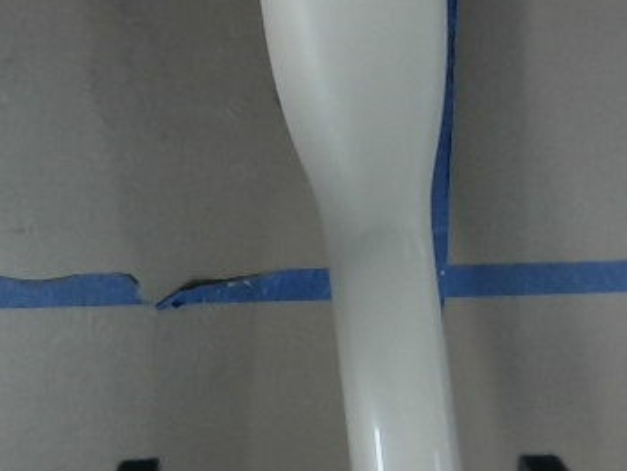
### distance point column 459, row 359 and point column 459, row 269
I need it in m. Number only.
0.028

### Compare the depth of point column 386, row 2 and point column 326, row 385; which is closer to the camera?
point column 386, row 2

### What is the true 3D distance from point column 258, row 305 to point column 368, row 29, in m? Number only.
0.103

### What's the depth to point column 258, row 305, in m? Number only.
0.240

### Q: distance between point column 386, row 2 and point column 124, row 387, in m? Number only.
0.143

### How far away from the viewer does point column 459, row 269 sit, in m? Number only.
0.241

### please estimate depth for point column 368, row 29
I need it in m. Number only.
0.160

